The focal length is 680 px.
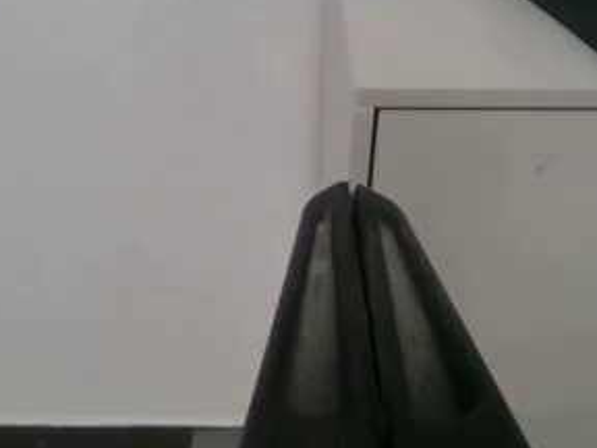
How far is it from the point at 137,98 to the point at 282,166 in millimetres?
165

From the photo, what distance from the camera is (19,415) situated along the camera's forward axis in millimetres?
1000

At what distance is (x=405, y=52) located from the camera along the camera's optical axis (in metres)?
0.35

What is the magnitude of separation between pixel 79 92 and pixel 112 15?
0.295 feet

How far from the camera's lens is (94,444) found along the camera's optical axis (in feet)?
3.39

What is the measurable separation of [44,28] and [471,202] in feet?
1.47

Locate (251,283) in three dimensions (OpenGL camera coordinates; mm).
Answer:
(-60, -73, -831)

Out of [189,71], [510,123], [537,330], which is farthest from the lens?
[189,71]

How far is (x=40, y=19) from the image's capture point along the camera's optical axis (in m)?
0.62

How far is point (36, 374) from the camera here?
0.94 metres

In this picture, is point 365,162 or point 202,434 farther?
point 202,434

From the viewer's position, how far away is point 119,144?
2.302 feet

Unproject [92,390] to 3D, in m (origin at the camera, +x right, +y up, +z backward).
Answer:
(-0.301, -0.241, -0.964)

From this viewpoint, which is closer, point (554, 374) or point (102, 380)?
point (554, 374)

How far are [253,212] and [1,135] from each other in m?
0.28

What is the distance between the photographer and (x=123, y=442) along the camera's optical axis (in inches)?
40.69

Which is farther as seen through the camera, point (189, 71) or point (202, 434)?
point (202, 434)

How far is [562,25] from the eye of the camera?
0.38 metres

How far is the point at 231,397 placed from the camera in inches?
37.93

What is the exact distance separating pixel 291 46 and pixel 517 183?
1.101 ft

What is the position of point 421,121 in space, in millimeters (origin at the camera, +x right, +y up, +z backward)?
(59, 50, -332)

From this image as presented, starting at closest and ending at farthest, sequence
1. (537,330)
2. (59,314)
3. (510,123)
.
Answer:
(510,123) < (537,330) < (59,314)

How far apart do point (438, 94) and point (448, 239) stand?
0.10m
